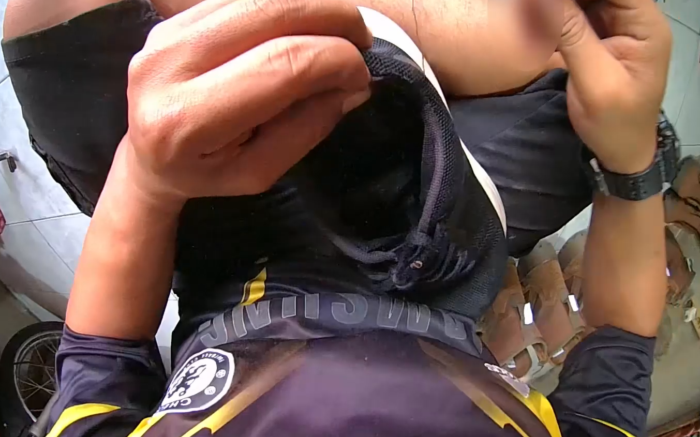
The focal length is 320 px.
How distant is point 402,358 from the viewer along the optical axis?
0.555 ft

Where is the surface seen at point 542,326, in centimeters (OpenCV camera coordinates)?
(40.7, 23.8, 56.2)

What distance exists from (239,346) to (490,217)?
0.200 m

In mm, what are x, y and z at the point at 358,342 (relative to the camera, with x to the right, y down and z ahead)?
(5, 72, 175)

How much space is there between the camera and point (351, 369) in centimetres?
16.1

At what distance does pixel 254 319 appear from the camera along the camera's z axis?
220mm

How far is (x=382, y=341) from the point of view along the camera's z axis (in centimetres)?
18.0

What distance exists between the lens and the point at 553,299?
552mm

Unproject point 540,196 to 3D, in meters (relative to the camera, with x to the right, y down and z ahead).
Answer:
(0.175, -0.018, 0.257)

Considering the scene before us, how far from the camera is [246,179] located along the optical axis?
0.131 metres

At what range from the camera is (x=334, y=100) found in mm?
124

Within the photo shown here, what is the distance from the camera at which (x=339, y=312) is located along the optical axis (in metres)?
0.226

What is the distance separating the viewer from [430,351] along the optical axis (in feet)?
0.589
